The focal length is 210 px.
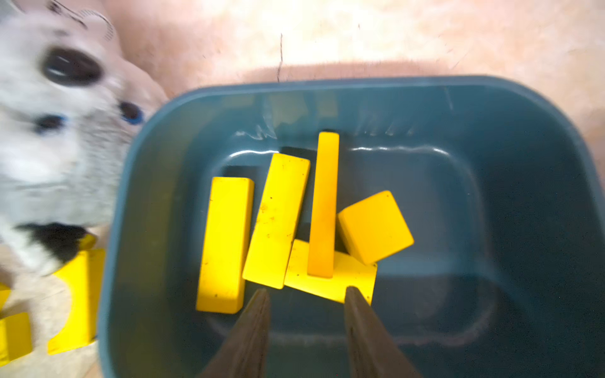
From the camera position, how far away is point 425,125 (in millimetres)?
146

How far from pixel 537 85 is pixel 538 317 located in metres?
0.178

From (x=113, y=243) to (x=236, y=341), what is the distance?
0.092 metres

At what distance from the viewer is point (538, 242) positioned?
122mm

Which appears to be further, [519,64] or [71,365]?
[519,64]

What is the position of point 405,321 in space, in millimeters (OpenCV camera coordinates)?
(72, 90, 150)

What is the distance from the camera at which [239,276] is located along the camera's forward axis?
0.151 meters

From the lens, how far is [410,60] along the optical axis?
0.196 m

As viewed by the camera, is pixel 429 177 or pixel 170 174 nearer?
pixel 170 174

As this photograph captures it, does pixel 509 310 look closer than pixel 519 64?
Yes

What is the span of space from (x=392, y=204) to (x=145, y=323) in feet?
0.494

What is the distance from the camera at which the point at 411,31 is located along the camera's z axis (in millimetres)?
202

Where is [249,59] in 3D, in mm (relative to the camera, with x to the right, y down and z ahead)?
(-54, -116, 207)

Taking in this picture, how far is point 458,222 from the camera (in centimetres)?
16.0

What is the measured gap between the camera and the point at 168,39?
217 millimetres

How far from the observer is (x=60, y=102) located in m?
0.108

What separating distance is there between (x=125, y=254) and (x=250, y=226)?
0.075m

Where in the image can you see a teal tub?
[327, 85]
